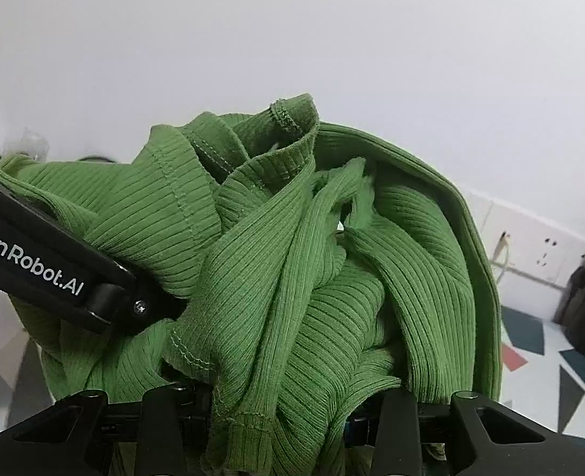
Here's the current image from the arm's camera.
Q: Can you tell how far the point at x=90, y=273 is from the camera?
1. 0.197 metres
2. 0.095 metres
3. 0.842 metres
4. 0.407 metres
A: 2
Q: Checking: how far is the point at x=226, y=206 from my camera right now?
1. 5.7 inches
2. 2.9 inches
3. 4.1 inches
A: 3
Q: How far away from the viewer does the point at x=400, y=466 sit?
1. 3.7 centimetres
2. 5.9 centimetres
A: 2
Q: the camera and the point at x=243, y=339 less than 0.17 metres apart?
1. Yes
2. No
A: 1
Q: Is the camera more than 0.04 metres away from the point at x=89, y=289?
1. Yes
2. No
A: 1
